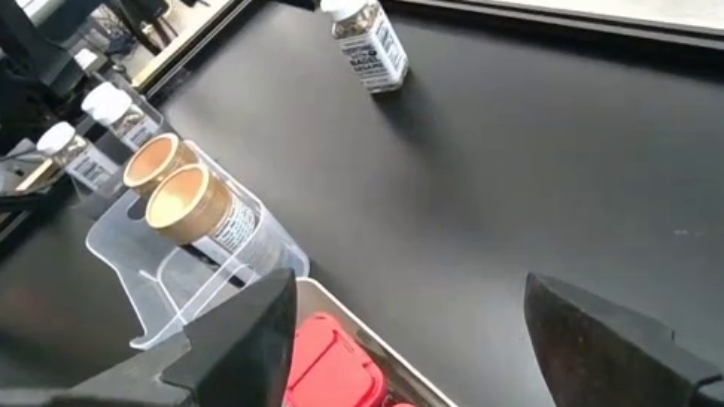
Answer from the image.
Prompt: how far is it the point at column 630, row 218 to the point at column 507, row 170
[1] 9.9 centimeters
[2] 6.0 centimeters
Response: [1]

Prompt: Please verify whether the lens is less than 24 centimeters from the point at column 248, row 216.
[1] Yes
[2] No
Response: [2]

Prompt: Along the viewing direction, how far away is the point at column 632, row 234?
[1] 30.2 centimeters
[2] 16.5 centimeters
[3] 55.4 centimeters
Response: [1]

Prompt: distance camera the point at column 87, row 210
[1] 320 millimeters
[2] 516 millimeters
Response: [2]

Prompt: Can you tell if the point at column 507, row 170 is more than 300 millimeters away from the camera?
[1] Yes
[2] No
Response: [1]

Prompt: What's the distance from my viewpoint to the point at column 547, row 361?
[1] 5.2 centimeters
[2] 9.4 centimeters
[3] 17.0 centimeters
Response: [2]

